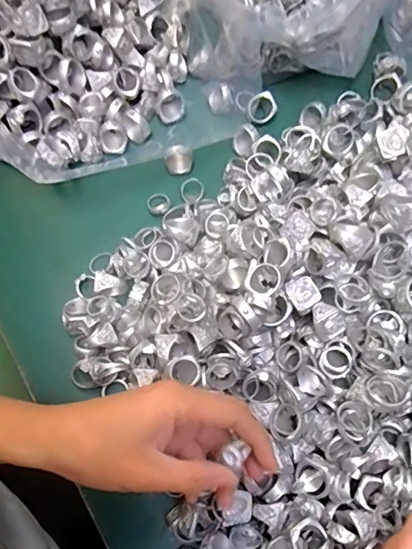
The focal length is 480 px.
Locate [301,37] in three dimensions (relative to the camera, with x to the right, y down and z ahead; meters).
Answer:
(0.080, -0.194, 0.443)

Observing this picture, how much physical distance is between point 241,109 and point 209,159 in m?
0.065

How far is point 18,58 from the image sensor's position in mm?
422

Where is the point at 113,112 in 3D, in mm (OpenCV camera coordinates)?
(-83, -139, 454)

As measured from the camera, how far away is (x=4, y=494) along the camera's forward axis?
36.9cm

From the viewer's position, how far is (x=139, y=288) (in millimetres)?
387

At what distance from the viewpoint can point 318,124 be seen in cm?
47.5

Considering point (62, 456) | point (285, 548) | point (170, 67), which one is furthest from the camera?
point (170, 67)

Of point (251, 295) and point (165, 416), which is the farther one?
point (251, 295)

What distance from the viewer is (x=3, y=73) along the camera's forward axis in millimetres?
424

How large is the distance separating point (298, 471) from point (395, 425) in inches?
3.06

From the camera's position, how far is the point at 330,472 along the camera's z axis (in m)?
0.303

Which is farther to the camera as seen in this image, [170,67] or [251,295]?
[170,67]

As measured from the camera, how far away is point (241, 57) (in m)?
0.471

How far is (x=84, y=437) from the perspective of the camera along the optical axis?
24.1 centimetres

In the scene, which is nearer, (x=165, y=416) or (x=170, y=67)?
(x=165, y=416)

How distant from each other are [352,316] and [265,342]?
0.064 m

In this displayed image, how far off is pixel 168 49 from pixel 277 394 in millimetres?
336

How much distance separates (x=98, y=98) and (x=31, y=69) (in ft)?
0.190

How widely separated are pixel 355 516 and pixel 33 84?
0.421m

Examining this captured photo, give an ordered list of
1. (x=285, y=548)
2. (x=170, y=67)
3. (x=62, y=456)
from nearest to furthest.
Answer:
(x=62, y=456) → (x=285, y=548) → (x=170, y=67)

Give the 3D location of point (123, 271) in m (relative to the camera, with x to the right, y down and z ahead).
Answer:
(-0.068, 0.000, 0.402)

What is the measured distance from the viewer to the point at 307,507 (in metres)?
0.311
